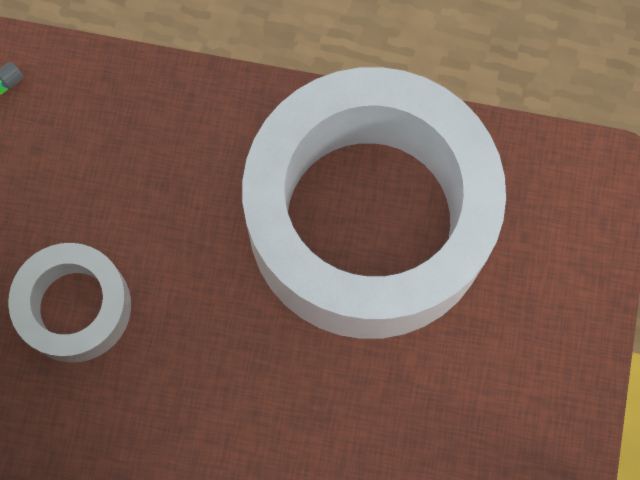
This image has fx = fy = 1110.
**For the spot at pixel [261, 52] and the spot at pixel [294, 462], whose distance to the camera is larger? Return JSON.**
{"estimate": "spot at pixel [261, 52]"}

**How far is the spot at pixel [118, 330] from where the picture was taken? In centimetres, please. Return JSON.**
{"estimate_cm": 49.0}

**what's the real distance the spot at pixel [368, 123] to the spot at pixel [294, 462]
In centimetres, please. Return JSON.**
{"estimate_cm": 15.4}

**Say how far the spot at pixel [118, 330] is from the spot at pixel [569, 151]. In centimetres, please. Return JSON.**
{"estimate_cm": 22.6}

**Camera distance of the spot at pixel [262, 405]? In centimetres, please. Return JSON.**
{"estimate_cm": 49.2}

